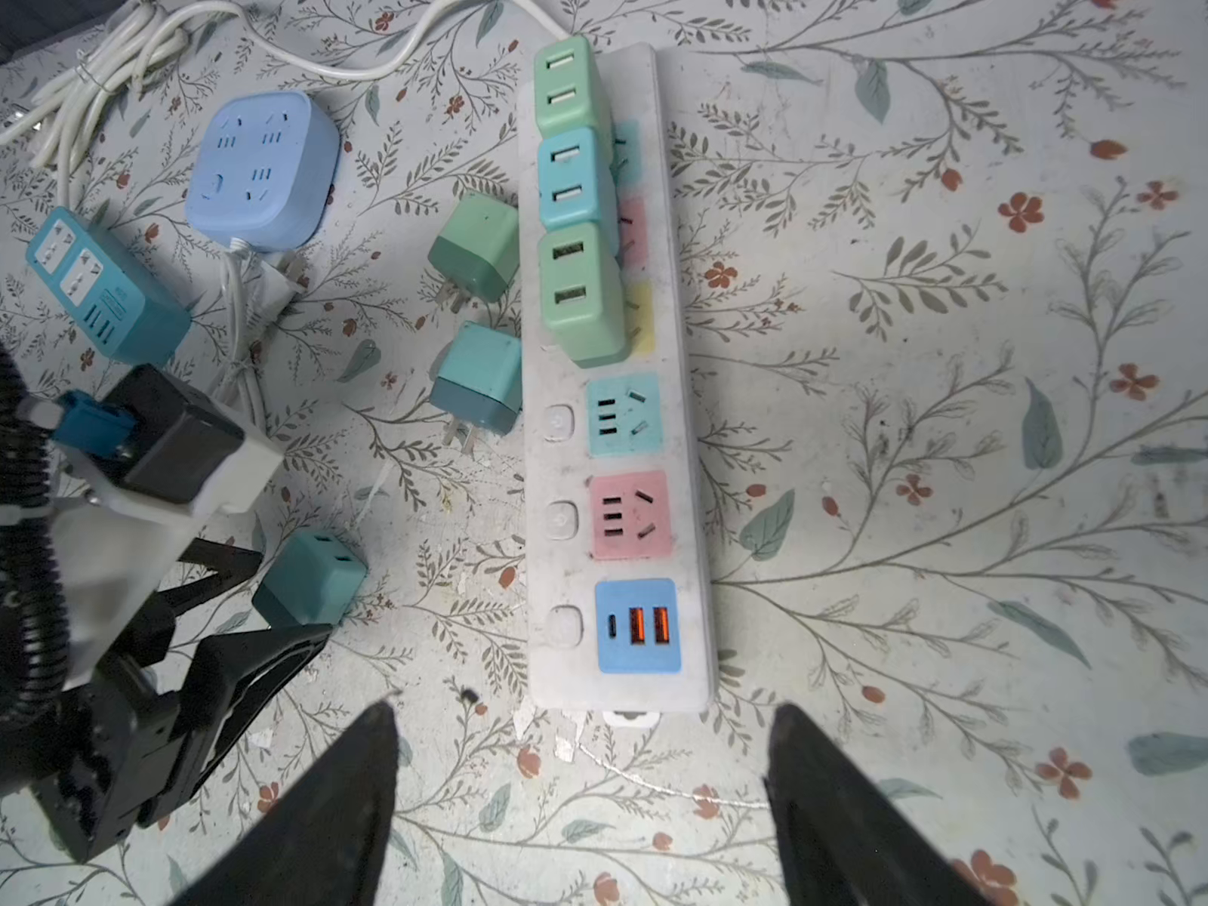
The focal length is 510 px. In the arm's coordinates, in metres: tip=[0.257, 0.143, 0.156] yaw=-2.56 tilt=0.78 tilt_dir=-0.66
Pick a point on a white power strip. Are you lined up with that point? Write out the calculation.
White power strip: pixel (622, 643)
Spot straight below the gripper: (667, 653)
Offset right in the picture ≈ -0.018 m
Offset up in the picture ≈ 0.002 m
Picture right, in the arm's axes = (cos(yaw), sin(yaw)) = (cos(-2.56), sin(-2.56)) = (-0.836, -0.549)
Picture up, in the arm's axes = (-sin(yaw), cos(yaw)) = (0.549, -0.836)
Move = offset right × picture right + offset up × picture up = -0.018 × (-0.836, -0.549) + 0.002 × (0.549, -0.836) = (0.016, 0.008) m
Goal = tip + move = (0.257, 0.143) + (0.016, 0.008) = (0.273, 0.151) m
Length of the move = √(0.016² + 0.008²) = 0.018 m
Lined up (within 0.02 m)? 0.018 < 0.02, so yes
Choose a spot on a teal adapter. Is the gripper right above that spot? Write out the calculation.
Teal adapter: pixel (315, 577)
Spot straight below the gripper: (667, 653)
Offset right in the picture ≈ -0.180 m
Offset up in the picture ≈ 0.029 m
Picture right, in the arm's axes = (cos(yaw), sin(yaw)) = (cos(-2.56), sin(-2.56)) = (-0.836, -0.549)
Picture up, in the arm's axes = (-sin(yaw), cos(yaw)) = (0.549, -0.836)
Move = offset right × picture right + offset up × picture up = -0.180 × (-0.836, -0.549) + 0.029 × (0.549, -0.836) = (0.166, 0.075) m
Goal = tip + move = (0.257, 0.143) + (0.166, 0.075) = (0.423, 0.218) m
Length of the move = √(0.166² + 0.075²) = 0.182 m
Lined up (within 0.02 m)? 0.182 ≥ 0.02, so no
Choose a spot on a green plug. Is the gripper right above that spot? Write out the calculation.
Green plug: pixel (476, 247)
Spot straight below the gripper: (667, 653)
Offset right in the picture ≈ -0.092 m
Offset up in the picture ≈ 0.189 m
Picture right, in the arm's axes = (cos(yaw), sin(yaw)) = (cos(-2.56), sin(-2.56)) = (-0.836, -0.549)
Picture up, in the arm's axes = (-sin(yaw), cos(yaw)) = (0.549, -0.836)
Move = offset right × picture right + offset up × picture up = -0.092 × (-0.836, -0.549) + 0.189 × (0.549, -0.836) = (0.181, -0.107) m
Goal = tip + move = (0.257, 0.143) + (0.181, -0.107) = (0.438, 0.036) m
Length of the move = √(0.181² + (-0.107)²) = 0.210 m
Lined up (within 0.02 m)? 0.210 ≥ 0.02, so no
